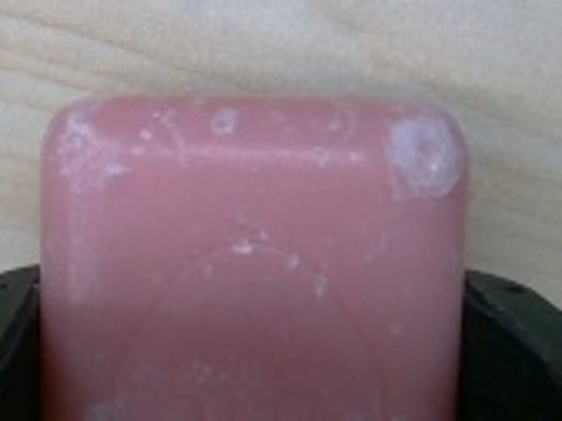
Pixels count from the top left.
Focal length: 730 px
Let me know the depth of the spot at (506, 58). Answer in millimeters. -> 119 mm
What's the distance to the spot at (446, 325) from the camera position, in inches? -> 3.3 in
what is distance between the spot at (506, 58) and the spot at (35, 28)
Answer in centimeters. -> 7.3 cm
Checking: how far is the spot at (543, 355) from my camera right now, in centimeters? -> 7.6 cm
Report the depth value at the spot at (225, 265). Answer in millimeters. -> 78 mm
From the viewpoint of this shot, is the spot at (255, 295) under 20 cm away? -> Yes
